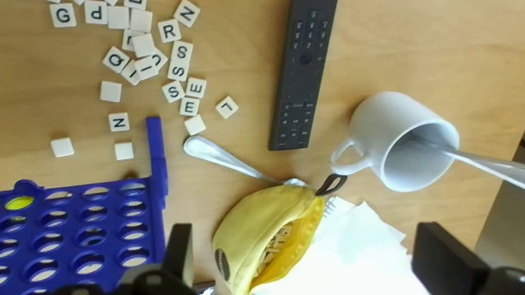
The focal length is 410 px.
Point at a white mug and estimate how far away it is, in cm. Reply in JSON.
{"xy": [376, 124], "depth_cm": 43.0}
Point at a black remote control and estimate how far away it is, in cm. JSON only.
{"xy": [305, 68], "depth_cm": 42.1}
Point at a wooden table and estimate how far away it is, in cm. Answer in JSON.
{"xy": [239, 44], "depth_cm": 41.7}
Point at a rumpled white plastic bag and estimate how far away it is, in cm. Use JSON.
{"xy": [360, 274], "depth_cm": 66.9}
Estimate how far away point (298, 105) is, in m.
0.447
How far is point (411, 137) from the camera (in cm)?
45.8
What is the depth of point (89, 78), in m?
0.409
